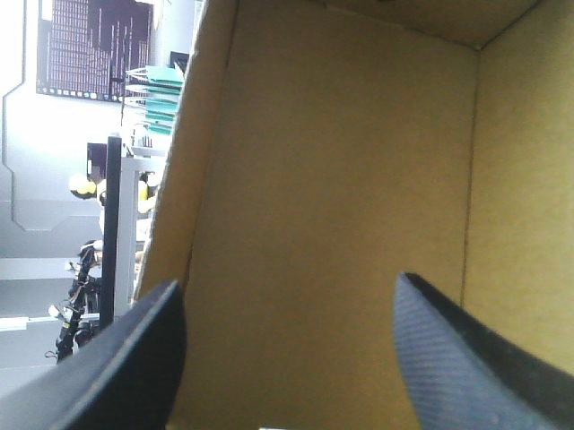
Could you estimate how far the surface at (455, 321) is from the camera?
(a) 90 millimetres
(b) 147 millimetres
(a)
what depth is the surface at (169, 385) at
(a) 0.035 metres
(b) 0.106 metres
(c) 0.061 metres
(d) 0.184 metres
(b)
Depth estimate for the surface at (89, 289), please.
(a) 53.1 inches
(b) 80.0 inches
(b)
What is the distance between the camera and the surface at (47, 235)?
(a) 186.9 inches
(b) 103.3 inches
(a)
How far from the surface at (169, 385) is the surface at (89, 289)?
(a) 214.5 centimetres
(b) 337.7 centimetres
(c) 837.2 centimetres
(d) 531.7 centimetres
(a)
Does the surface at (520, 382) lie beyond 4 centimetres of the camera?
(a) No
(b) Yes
(b)
